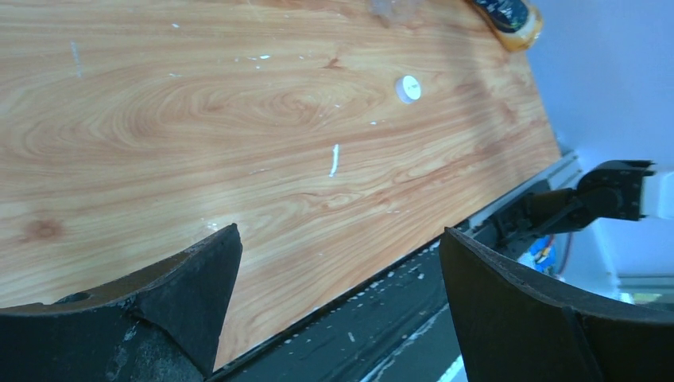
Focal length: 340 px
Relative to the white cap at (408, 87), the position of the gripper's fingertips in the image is lower.
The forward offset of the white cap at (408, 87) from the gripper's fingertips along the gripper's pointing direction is 25.7 centimetres.
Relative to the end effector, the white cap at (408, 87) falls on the right.
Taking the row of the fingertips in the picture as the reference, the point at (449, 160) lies above it.
